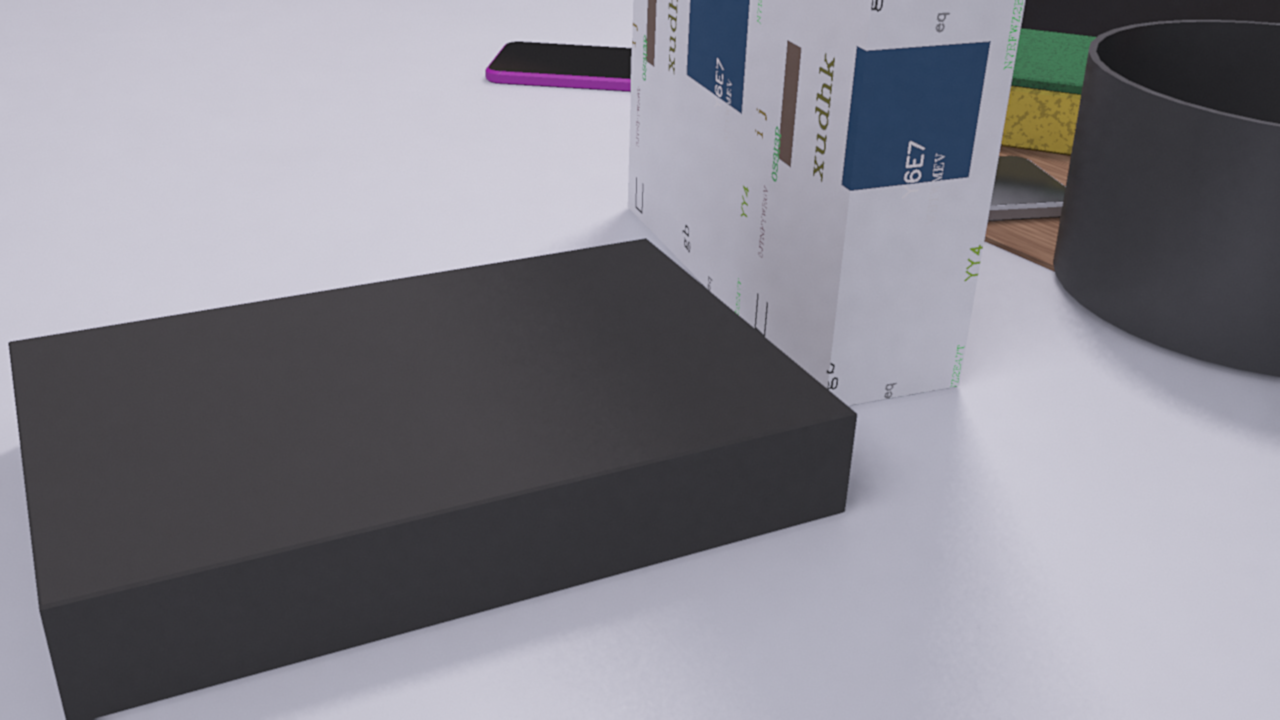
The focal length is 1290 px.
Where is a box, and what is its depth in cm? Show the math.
Pixel: (395, 461)
Opposite edges: (30, 533), (842, 401)
Size in the image = sqrt((842 - 30)**2 + (533 - 401)**2) = 823 px
True size ~ 22.6 cm
Distance from the camera = focal length * true size / size in the image = 1290 * 22.6 / 823 = 35.4 cm
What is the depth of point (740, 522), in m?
0.384
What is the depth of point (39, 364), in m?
0.396
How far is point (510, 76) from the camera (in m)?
0.795
